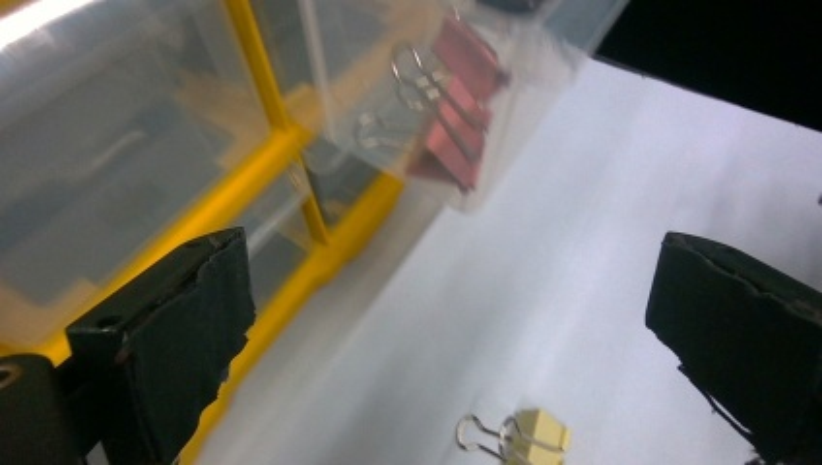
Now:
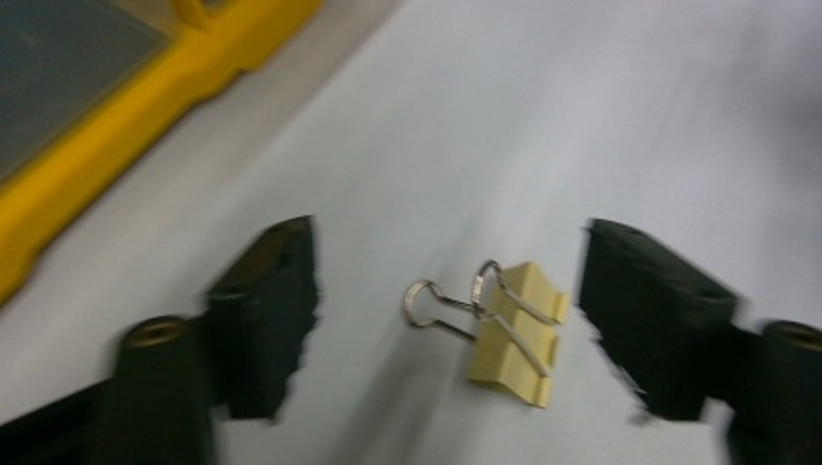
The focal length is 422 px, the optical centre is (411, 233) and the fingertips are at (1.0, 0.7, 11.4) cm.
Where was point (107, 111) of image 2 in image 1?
[271, 304]
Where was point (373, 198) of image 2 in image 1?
[434, 353]
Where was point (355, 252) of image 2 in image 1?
[423, 394]
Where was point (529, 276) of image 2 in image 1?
[540, 420]
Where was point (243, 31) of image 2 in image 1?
[349, 242]
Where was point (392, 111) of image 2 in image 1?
[444, 286]
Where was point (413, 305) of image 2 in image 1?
[463, 433]
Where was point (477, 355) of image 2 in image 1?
out of view
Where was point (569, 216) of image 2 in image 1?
[572, 366]
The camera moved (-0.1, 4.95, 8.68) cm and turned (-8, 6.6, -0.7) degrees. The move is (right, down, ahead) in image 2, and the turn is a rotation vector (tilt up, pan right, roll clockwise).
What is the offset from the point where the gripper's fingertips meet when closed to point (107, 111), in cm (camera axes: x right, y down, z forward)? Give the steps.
In image 1: (271, 304)
Lens distortion: small
Corrected for the turn = (271, 304) rotated by (8, -6.6, 0.7) degrees = (216, 244)
Parallax in y = 244 - 111 = 133 px
Pixels from centre = 244 - 233 = 11 px
Depth = (focal length * move down - pixels from centre * move ahead) / parallax = (422 * 4.95 - 11 * 8.68) / 133 = (2088.9 - 95.48) / 133 = 1993.42 / 133 = 15.0 cm
Right of the camera = (x - centre x) * depth / focal length = (107 - 411) * 15.0 / 422 = -10.8 cm
Down from the camera = (y - centre y) * depth / focal length = (111 - 233) * 15.0 / 422 = -4.3 cm
Offset = (right, down, depth) - fingertips = (-10.8, -4.3, 15.0) - (1.0, 0.7, 11.4) = (-11.8, -5.0, 3.6) cm
Between the fingers? no
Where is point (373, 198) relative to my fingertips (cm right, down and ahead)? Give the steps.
In image 1: (434, 353)
Lens distortion: small
Corrected for the turn = (434, 353) rotated by (8, -6.6, 0.7) degrees = (384, 291)
Parallax in y = 291 - 198 = 93 px
Pixels from centre = 291 - 233 = 58 px
Depth = (focal length * move down - pixels from centre * move ahead) / parallax = (422 * 4.95 - 58 * 8.68) / 93 = (2088.9 - 503.44) / 93 = 1585.46 / 93 = 17.0 cm
Right of the camera = (x - centre x) * depth / focal length = (373 - 411) * 17.0 / 422 = -1.5 cm
Down from the camera = (y - centre y) * depth / focal length = (198 - 233) * 17.0 / 422 = -1.4 cm
Offset = (right, down, depth) - fingertips = (-1.5, -1.4, 17.0) - (1.0, 0.7, 11.4) = (-2.5, -2.1, 5.6) cm
Between the fingers? no
